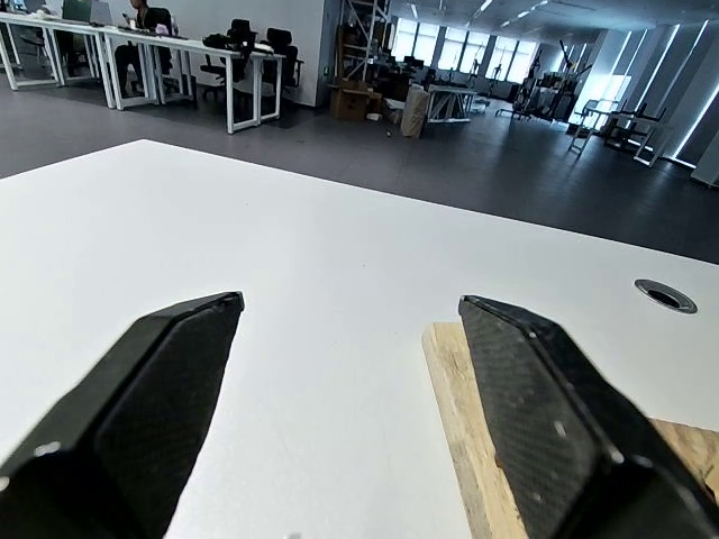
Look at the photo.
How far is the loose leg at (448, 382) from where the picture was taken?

approximately 183 mm

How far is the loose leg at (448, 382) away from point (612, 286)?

approximately 279 mm

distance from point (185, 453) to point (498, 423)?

approximately 66 mm

